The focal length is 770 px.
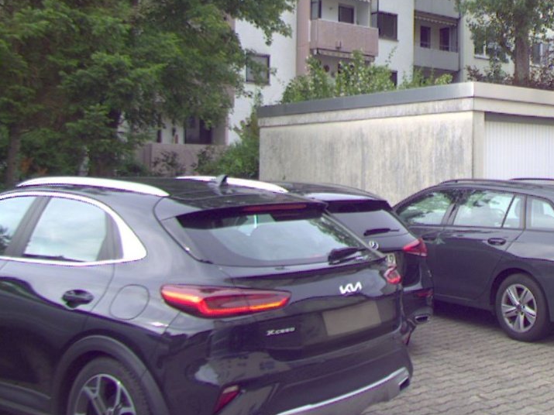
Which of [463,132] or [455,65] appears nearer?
[463,132]

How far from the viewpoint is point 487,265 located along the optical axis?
738 cm

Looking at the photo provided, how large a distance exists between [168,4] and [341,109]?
23.2 ft

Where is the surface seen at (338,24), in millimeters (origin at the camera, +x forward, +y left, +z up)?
(32930, -2722, 7618)

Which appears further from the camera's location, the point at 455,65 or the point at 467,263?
the point at 455,65

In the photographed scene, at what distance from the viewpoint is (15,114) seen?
12358mm

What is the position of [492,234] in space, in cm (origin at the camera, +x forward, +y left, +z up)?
(744, -214, -26)

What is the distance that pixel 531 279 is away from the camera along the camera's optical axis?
6.95 m

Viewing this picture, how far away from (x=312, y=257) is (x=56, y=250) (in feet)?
5.32

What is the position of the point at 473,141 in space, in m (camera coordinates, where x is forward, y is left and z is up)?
(10.58, -2.78, 0.90)

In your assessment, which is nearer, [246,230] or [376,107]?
[246,230]

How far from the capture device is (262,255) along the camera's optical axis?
4.36 m

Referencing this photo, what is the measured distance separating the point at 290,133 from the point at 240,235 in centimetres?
1014

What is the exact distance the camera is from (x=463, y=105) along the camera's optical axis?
10.7 m

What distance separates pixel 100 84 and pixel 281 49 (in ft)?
70.9

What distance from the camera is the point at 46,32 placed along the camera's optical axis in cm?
1342

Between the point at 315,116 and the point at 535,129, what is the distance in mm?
3994

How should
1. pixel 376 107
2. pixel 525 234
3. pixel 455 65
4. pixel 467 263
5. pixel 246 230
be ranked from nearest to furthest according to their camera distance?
pixel 246 230
pixel 525 234
pixel 467 263
pixel 376 107
pixel 455 65

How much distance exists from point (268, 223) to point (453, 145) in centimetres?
680

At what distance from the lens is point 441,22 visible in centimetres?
4104

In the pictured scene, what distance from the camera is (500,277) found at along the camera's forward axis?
7.38m

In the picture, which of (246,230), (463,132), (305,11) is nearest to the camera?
(246,230)

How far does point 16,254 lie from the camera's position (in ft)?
15.2
